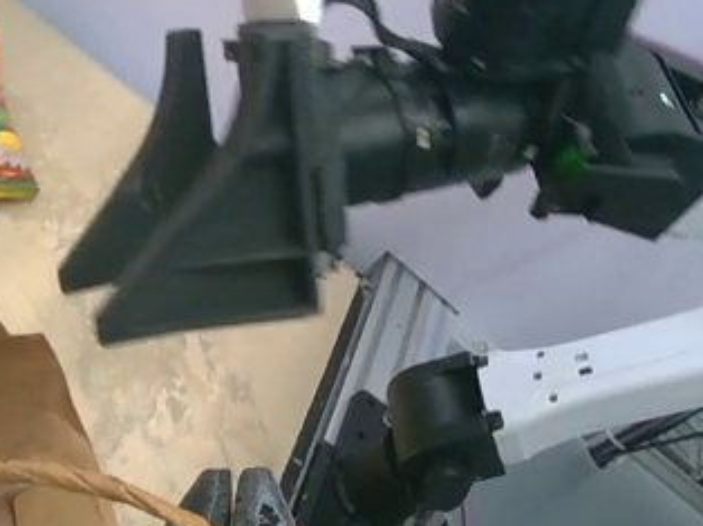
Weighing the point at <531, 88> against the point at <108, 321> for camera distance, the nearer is the point at <108, 321>.
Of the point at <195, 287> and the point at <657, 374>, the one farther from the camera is the point at <657, 374>.
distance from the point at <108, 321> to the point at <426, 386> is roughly 32.5 cm
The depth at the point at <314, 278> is 31.9 cm.
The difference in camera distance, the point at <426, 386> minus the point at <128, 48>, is -24.2 cm.
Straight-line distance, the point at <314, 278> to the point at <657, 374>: 30.7 cm.
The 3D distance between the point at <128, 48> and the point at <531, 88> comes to 55.2 cm.
